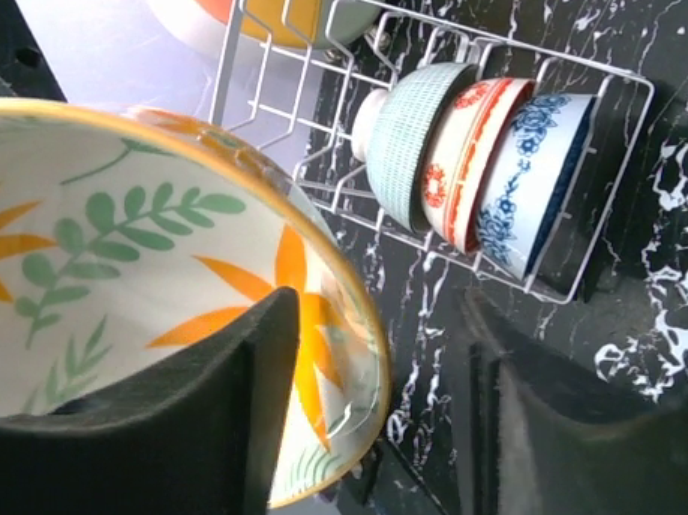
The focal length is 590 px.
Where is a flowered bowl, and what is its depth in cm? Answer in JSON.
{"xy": [534, 162], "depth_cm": 30.4}
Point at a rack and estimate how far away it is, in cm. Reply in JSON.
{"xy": [591, 192], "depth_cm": 40.1}
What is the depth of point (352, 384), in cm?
13.9
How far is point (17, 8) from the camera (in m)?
0.19
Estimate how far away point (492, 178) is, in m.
0.32
